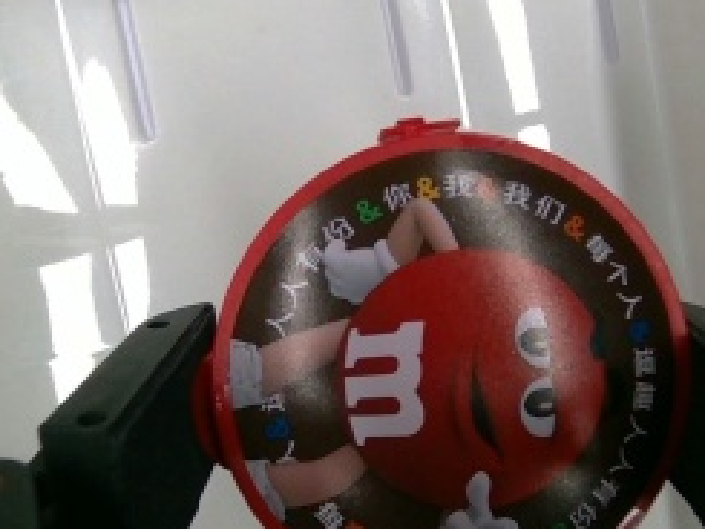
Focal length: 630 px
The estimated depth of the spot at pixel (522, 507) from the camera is 7.7 cm.
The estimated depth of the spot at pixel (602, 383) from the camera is 7.6 cm.
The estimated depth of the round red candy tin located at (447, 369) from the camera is 7.6 cm.
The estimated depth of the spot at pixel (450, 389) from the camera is 7.6 cm.
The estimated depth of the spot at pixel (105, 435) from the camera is 6.3 cm.
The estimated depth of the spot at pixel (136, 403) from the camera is 7.0 cm.
